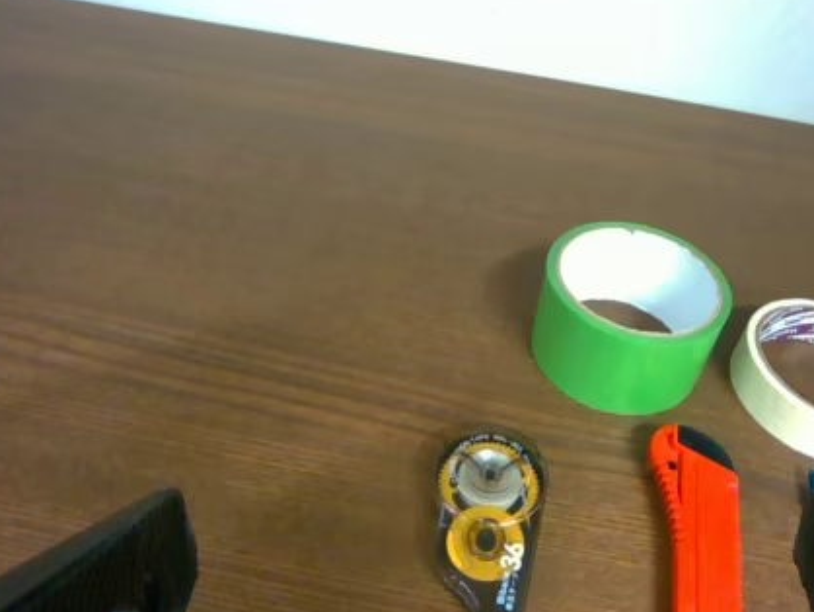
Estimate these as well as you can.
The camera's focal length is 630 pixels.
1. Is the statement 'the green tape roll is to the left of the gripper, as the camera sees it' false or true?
false
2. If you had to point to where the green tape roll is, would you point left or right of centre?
right
